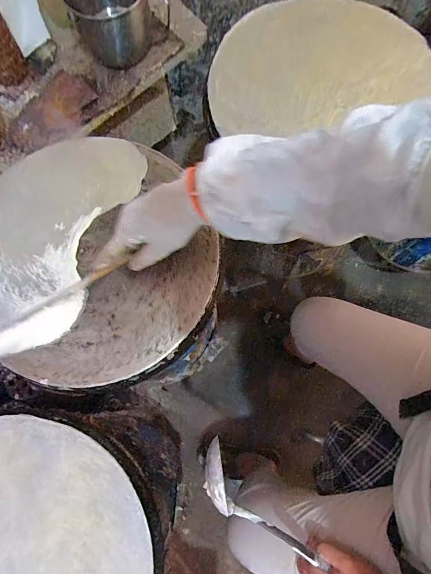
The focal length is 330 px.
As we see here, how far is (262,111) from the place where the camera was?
0.56 meters

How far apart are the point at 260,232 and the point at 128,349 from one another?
9.33 inches

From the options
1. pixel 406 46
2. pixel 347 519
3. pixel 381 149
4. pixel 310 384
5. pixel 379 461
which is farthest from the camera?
pixel 310 384

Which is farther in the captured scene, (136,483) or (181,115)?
(181,115)

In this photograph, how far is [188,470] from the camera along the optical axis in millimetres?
973

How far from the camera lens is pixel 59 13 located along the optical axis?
0.72m

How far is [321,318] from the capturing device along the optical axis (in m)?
0.64

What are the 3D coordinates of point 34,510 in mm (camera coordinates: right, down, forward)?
(-228, 285, 384)

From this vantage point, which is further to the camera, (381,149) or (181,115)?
(181,115)

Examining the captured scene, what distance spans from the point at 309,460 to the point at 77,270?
824mm

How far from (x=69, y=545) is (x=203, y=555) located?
748 mm

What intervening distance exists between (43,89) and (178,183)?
475mm

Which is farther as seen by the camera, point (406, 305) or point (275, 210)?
point (406, 305)

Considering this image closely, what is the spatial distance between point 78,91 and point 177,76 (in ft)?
1.99

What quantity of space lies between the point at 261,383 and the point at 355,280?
491 millimetres

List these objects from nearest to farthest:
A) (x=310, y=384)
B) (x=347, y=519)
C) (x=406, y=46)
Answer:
(x=347, y=519) < (x=406, y=46) < (x=310, y=384)

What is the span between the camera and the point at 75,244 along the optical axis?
19.84 inches

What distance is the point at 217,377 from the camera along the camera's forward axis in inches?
42.85

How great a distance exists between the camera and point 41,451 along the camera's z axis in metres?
0.41

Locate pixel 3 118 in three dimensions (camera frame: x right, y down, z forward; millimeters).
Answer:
(-385, -296, 671)

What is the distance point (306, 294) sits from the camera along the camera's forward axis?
1.19m

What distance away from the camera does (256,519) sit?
0.39 metres

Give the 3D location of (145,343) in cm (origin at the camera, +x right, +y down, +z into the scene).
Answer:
(-9.6, 8.3, 45.3)
